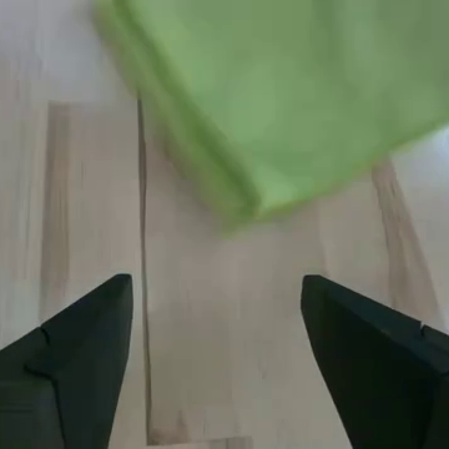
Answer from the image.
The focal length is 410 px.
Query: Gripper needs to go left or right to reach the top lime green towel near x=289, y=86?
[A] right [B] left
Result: A
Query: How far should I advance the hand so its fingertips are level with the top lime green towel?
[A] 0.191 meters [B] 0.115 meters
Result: B
